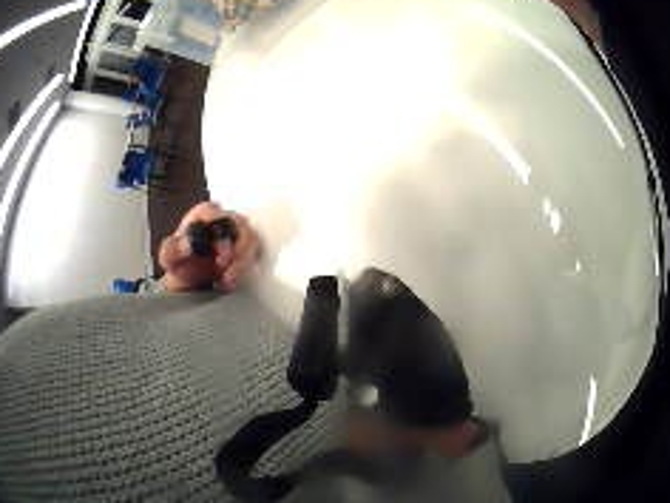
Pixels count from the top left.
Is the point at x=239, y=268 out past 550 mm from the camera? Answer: Nope
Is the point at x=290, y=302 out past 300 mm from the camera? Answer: Nope
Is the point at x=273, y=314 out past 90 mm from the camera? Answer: Yep
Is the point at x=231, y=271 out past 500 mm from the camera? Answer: Nope
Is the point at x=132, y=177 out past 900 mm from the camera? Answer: Yep
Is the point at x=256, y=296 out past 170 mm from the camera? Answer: Yep
